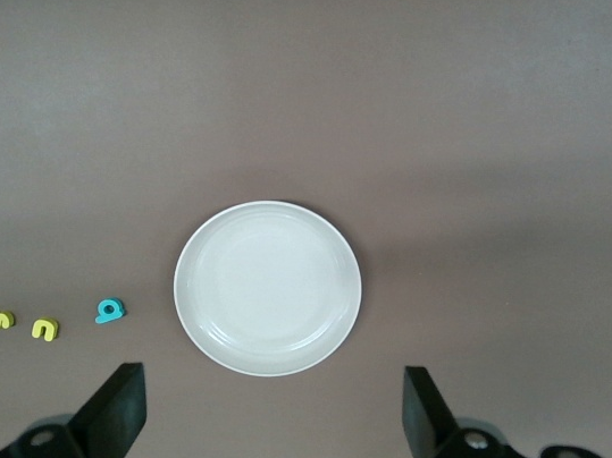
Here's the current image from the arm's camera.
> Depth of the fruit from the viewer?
I can't spot any fruit.
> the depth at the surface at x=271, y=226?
47.3 centimeters
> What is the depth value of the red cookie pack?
I don't see any red cookie pack in this image.
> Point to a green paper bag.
I don't see the green paper bag anywhere in the frame.
